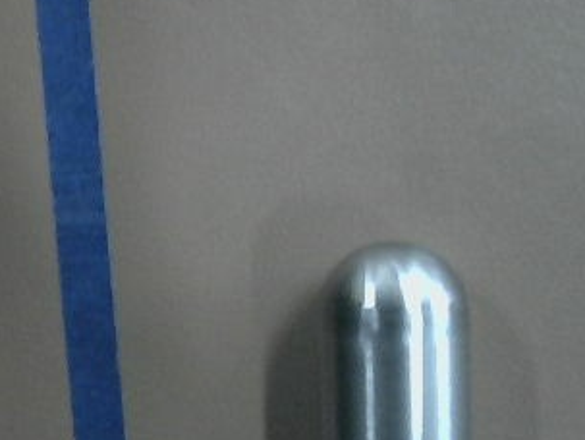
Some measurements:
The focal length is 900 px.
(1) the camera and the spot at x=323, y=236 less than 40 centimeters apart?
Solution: yes
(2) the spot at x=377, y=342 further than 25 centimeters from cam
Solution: no
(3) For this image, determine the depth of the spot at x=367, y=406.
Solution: 14.1 centimeters
